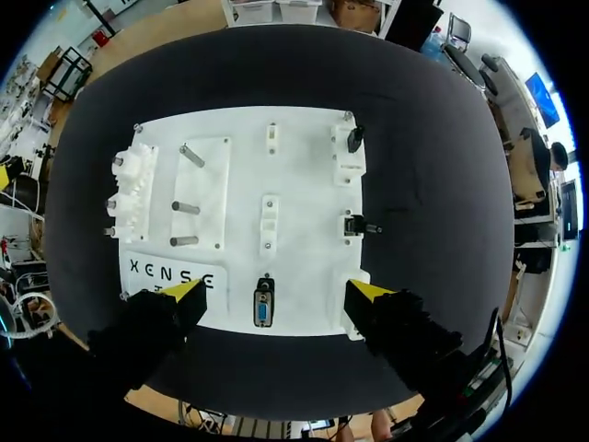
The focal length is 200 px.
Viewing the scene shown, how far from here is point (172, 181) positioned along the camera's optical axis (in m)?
0.193

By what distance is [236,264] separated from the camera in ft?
0.614

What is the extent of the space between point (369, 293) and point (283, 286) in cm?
11.7

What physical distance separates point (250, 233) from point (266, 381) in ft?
0.646

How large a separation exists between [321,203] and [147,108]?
11.45 inches

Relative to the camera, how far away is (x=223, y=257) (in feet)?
0.616

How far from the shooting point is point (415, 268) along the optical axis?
19.2cm

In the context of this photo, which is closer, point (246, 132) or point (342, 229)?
point (342, 229)

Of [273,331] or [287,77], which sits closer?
[273,331]

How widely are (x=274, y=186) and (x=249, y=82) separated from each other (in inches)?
6.00

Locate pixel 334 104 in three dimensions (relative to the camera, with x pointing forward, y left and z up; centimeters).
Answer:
(20.8, -6.3, 13.7)

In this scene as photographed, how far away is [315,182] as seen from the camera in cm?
19.3

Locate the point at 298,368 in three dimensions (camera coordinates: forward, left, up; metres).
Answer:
(0.184, -0.018, -0.188)

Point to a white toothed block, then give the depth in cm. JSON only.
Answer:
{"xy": [130, 189], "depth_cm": 17.5}

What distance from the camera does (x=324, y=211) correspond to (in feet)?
0.625

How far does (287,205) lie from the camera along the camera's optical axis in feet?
0.628

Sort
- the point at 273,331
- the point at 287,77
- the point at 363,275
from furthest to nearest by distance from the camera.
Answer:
the point at 287,77 > the point at 273,331 > the point at 363,275

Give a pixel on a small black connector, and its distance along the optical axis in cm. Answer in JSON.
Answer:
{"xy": [359, 226], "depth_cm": 15.9}

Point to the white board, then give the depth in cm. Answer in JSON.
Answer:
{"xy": [304, 176], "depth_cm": 19.3}

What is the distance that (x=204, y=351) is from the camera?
0.185 m

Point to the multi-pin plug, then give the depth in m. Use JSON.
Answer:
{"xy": [264, 305], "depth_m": 0.139}
